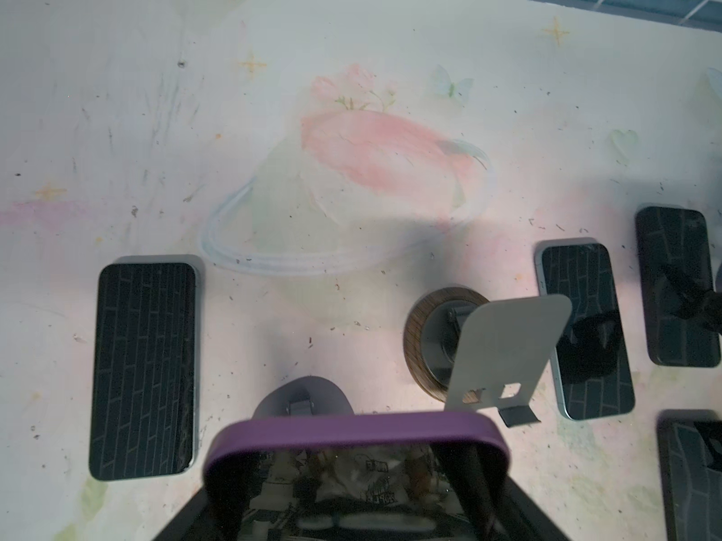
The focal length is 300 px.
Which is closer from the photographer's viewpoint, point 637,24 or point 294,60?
point 294,60

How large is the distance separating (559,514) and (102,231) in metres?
0.441

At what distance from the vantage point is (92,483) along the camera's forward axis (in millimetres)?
205

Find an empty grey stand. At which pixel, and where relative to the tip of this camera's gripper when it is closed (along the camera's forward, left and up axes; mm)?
(497, 346), offset (95, -85, 14)

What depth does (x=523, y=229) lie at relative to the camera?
301 millimetres

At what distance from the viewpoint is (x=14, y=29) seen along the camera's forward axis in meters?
0.275

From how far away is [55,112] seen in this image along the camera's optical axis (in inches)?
10.38

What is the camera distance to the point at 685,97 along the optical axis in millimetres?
366

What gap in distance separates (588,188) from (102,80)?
46.7 centimetres

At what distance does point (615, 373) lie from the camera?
27.5 cm

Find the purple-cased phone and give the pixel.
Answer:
(357,433)

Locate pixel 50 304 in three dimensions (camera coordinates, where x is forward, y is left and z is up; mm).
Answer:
(228, 239, -24)

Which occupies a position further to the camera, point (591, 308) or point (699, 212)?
point (699, 212)

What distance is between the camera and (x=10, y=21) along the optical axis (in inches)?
10.87

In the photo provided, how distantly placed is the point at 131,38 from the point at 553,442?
50.5cm

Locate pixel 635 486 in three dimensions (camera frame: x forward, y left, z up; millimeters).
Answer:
(261, -245, -180)

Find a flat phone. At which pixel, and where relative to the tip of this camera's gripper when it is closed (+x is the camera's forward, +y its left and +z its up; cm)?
[143, 368], offset (13.2, 16.2, -1.1)

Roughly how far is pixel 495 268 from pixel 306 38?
0.278m

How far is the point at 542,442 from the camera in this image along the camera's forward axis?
0.846ft

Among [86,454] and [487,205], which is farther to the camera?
[487,205]
